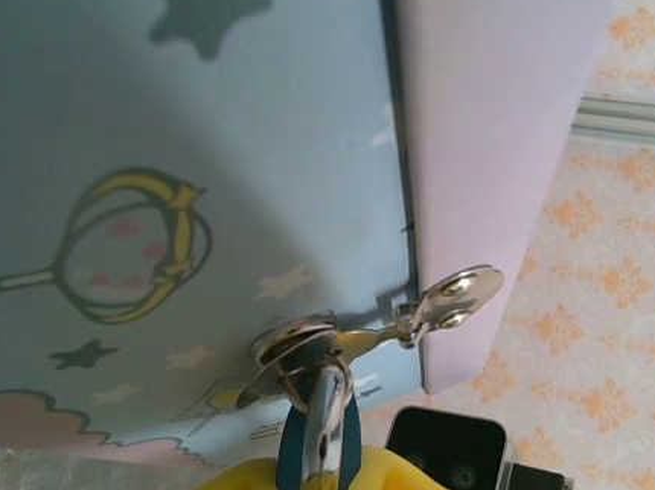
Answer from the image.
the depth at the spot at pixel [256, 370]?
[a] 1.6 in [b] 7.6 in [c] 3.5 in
c
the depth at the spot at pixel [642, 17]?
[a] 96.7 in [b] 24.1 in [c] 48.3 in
b
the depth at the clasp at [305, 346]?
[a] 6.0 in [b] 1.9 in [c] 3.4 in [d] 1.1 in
c
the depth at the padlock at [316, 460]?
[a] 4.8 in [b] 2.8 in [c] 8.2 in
b
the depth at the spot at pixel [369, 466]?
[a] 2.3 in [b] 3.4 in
b
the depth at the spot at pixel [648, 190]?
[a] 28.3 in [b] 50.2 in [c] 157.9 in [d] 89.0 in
a
